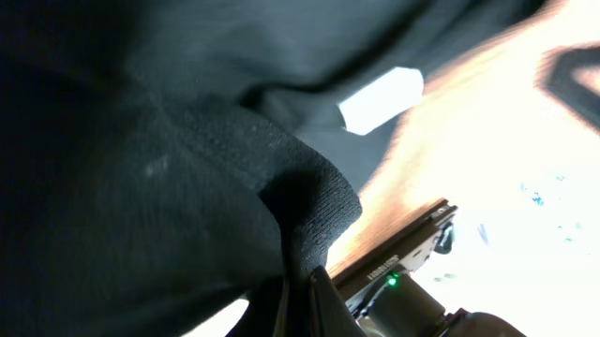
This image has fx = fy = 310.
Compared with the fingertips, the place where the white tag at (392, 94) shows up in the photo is higher.
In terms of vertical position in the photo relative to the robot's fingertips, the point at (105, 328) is further down.
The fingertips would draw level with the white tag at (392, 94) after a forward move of 0.15 m.
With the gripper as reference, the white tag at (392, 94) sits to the right.
